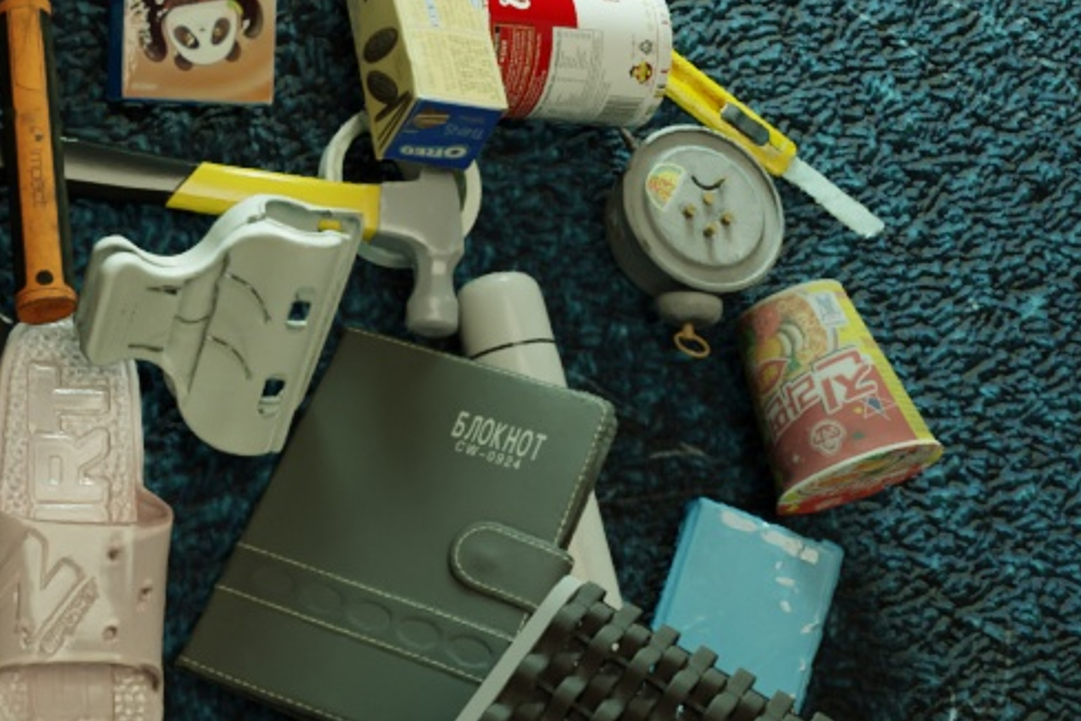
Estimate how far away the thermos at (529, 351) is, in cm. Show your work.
Edge pixels: (517, 271), (613, 606)
Physical size across the line of sight ~ 18.8 cm
Apparent size = sqrt((613 - 517)**2 + (606 - 271)**2) = 348 px
Focal length ~ 2030 px
Depth = focal length * physical size / apparent size = 2030 * 18.8 / 348 = 109.7 cm
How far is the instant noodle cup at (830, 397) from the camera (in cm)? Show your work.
Edge pixels: (799, 284), (865, 498)
Physical size across the line of sight ~ 12.8 cm
Apparent size = sqrt((865 - 799)**2 + (498 - 284)**2) = 224 px
Depth = focal length * physical size / apparent size = 2030 * 12.8 / 224 = 116.0 cm
